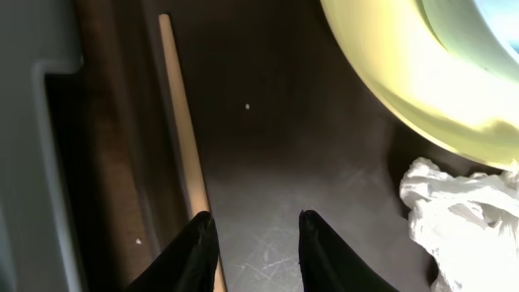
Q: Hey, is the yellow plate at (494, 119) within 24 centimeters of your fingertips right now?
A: Yes
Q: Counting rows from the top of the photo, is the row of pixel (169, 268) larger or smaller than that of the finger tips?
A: Larger
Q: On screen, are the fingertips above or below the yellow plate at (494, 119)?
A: Below
